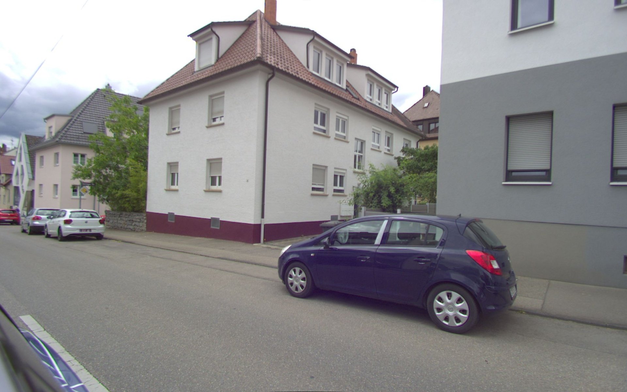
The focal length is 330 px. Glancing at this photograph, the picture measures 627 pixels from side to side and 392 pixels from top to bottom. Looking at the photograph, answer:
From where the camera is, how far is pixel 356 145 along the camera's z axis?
1886cm

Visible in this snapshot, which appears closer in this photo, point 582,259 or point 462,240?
point 462,240

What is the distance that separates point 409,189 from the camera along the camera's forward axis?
10091 mm

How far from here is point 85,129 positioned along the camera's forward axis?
31437 mm

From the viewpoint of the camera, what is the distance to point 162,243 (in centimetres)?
1381

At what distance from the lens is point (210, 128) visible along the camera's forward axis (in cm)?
1485

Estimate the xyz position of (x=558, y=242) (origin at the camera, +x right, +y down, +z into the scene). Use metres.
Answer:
(5.05, 0.93, 6.58)

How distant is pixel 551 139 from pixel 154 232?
59.1 ft

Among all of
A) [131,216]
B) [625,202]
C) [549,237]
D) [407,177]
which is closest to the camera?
[625,202]

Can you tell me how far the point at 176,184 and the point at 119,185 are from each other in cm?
515

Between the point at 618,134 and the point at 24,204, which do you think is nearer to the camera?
the point at 618,134

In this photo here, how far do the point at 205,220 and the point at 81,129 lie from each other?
2474 cm

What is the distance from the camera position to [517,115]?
733 centimetres

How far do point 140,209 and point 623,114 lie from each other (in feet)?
69.1

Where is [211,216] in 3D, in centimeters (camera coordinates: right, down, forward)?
(-439, 95, 1464)

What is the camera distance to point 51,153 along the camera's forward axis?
105 ft

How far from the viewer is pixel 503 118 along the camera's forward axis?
7.20 m

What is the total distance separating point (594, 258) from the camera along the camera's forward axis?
6.23 meters

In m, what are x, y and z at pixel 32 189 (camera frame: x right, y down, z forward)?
(-33.35, -0.63, 39.42)

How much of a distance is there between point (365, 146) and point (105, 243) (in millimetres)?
14260

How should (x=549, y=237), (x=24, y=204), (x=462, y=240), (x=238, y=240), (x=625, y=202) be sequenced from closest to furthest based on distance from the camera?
(x=462, y=240) → (x=625, y=202) → (x=549, y=237) → (x=238, y=240) → (x=24, y=204)

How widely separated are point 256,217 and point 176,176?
6.75m

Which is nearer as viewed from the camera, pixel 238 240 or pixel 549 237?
pixel 549 237
